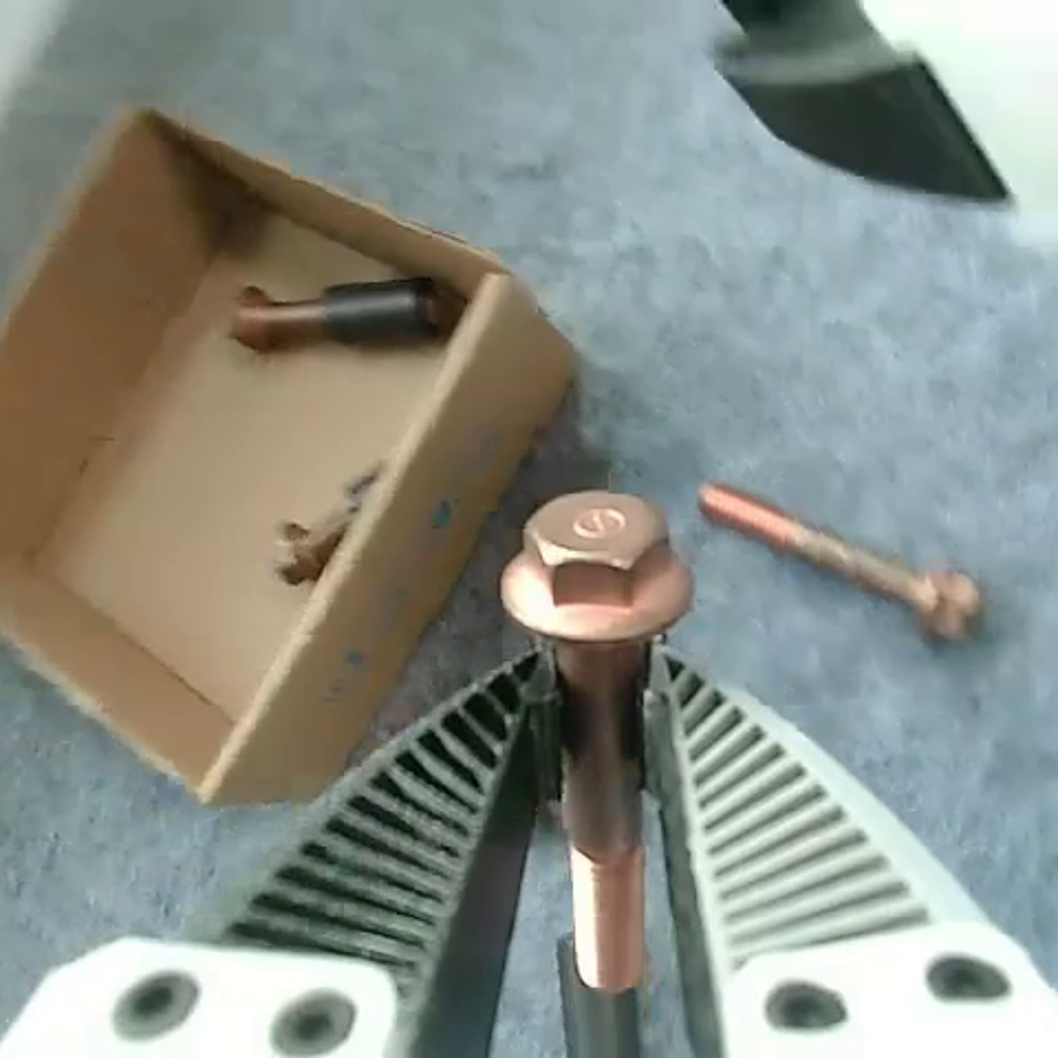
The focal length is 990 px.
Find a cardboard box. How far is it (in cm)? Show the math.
Pixel: (111, 472)
Endpoints: (1, 322), (448, 588)
Span in pixels = sqrt((448 - 1)**2 + (588 - 322)**2) = 520 px
Real span ~ 16.0 cm
Depth = focal length * real span / span in pixels = 990 * 16.0 / 520 = 30.5 cm
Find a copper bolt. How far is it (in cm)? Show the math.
Pixel: (944, 596)
Endpoints: (708, 483), (978, 618)
Span in pixels = sqrt((978 - 708)**2 + (618 - 483)**2) = 302 px
Real span ~ 7.6 cm
Depth = focal length * real span / span in pixels = 990 * 7.6 / 302 = 24.9 cm
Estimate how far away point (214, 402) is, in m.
0.330
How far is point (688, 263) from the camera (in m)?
0.290
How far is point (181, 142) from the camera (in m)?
0.315
